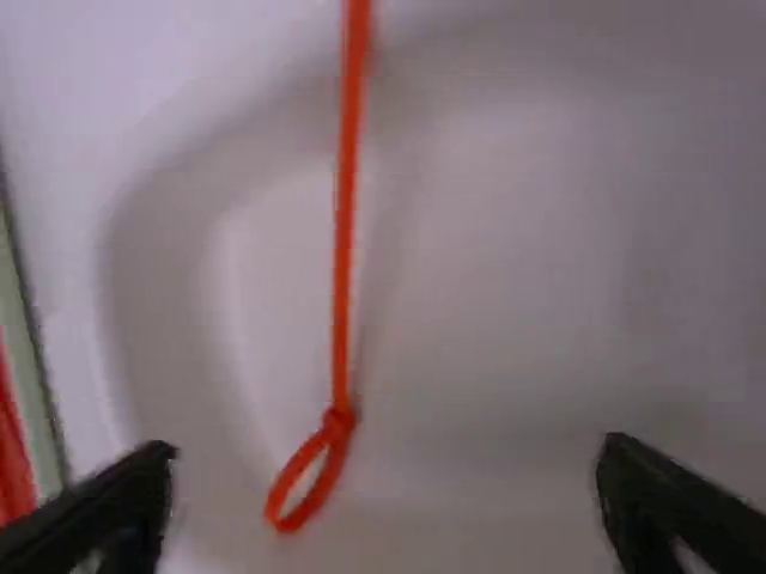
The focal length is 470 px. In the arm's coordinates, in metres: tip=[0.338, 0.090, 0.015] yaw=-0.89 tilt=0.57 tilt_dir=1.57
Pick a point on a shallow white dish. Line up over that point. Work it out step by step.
Shallow white dish: at (168, 239)
Going straight down, the gripper lands at: (461, 395)
Offset right in the image ≈ -0.096 m
Offset up in the image ≈ 0.047 m
Image right, in the arm's axes = (cos(yaw), sin(yaw)) = (cos(-0.89), sin(-0.89)) = (0.629, -0.777)
Image up, in the arm's axes = (-sin(yaw), cos(yaw)) = (0.777, 0.629)
Move = offset right * image right + offset up * image up = -0.096 * (0.629, -0.777) + 0.047 * (0.777, 0.629) = (-0.024, 0.104) m
New position = tip + move = (0.338, 0.090) + (-0.024, 0.104) = (0.314, 0.194) m
Length of the move = sqrt((-0.024)^2 + 0.104^2) = 0.107 m
Already lined up (within 0.02 m)? 0.107 >= 0.02, so no
